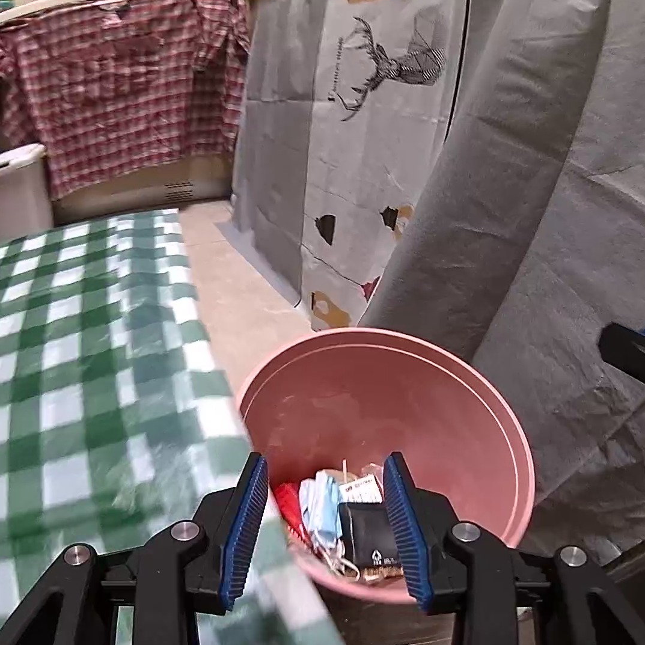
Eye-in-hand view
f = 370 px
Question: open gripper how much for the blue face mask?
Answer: around 3.9 centimetres

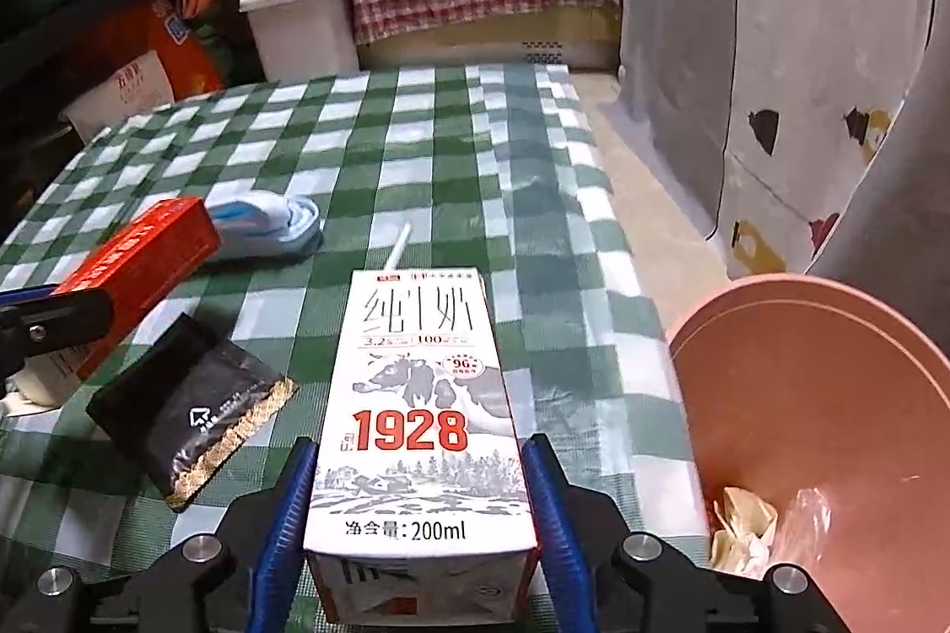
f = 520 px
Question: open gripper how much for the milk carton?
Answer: around 4.3 centimetres

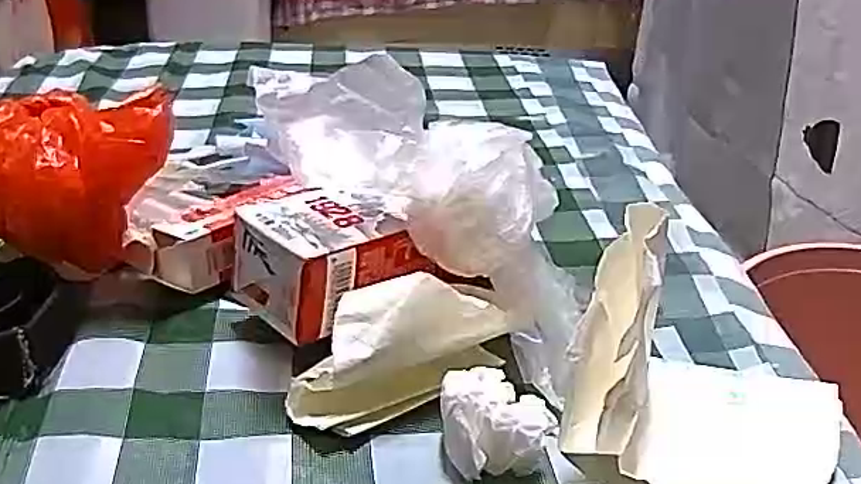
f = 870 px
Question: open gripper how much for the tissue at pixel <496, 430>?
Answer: around 3.6 centimetres

